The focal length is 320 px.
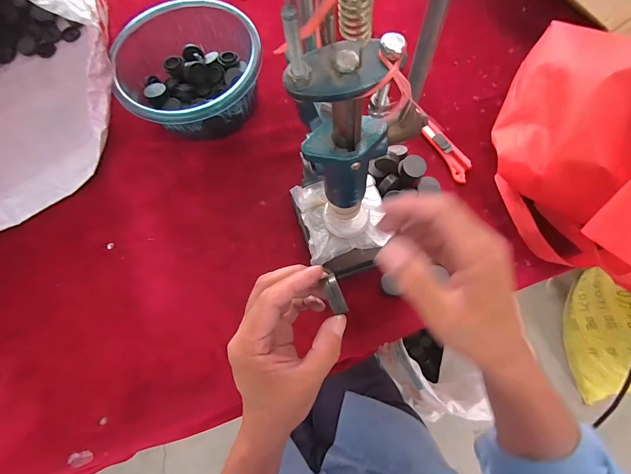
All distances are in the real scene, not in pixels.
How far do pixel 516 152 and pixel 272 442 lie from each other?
40.4 cm

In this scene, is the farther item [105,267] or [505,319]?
[105,267]

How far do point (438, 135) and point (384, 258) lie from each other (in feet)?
1.129

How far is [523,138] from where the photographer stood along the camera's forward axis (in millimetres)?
379

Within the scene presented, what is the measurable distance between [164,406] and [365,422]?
0.898 feet

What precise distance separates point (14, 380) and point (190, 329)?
0.225 meters

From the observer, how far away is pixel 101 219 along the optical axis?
485 mm

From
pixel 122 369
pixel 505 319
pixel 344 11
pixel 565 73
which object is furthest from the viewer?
pixel 122 369

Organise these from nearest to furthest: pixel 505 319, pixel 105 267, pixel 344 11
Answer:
1. pixel 344 11
2. pixel 505 319
3. pixel 105 267

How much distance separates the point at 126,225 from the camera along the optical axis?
48.0 centimetres

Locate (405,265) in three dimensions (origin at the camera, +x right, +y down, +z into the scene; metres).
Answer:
(0.061, 0.019, 0.208)

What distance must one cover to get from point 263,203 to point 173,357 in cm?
24.1

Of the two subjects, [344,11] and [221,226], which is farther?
[221,226]

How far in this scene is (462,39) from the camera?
53.6 cm

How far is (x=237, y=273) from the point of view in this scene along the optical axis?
0.450 m

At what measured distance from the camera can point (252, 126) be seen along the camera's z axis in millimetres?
506

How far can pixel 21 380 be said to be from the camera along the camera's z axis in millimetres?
421

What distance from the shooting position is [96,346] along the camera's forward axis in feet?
1.387

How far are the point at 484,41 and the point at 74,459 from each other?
844mm

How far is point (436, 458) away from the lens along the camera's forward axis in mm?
452

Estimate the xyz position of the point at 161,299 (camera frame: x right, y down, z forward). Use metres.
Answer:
(-0.206, 0.085, 0.436)

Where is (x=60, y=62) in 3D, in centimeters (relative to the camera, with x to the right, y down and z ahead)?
(-45.3, -31.2, 59.4)

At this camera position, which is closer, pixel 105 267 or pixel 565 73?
pixel 565 73
